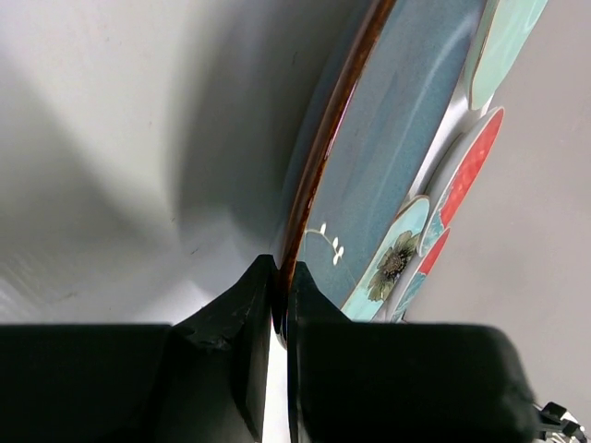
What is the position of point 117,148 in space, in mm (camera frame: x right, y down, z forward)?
(-48, -21, 96)

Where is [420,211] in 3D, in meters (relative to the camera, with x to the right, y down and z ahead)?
(0.129, -0.013, 0.374)

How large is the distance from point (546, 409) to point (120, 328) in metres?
0.721

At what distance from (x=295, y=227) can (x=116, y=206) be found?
0.053 meters

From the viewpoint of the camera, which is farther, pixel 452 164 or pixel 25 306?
pixel 452 164

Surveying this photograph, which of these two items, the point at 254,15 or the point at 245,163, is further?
the point at 245,163

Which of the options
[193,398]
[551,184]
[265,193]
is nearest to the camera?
[193,398]

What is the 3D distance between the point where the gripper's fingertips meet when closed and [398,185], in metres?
0.126

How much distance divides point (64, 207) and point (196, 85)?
0.050 meters

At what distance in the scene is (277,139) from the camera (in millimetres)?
152

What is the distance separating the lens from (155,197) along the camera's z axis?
0.376ft

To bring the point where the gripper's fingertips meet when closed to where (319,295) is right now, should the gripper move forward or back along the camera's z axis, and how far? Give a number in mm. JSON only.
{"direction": "back", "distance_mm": 48}

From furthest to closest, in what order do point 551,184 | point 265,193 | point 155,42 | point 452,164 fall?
point 551,184, point 452,164, point 265,193, point 155,42

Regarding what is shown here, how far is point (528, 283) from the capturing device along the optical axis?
74.0 centimetres

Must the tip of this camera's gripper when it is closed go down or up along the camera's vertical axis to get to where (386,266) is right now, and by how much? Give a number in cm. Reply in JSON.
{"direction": "down", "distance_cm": 3.2}

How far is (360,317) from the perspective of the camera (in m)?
0.429

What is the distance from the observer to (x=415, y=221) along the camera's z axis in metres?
0.394

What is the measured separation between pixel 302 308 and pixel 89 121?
69 mm

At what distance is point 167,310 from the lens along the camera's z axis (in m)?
0.147

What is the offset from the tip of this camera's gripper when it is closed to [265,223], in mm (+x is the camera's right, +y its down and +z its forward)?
(-9, -17, 28)

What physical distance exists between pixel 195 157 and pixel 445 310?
3.295ft

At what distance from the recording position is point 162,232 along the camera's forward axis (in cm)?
12.4

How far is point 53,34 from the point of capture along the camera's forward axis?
0.073 meters

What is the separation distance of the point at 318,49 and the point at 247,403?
130 mm

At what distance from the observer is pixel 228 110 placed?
0.401 feet

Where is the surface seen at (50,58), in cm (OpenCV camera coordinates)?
(-5.1, -3.5, 7.5)

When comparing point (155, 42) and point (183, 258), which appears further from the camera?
point (183, 258)
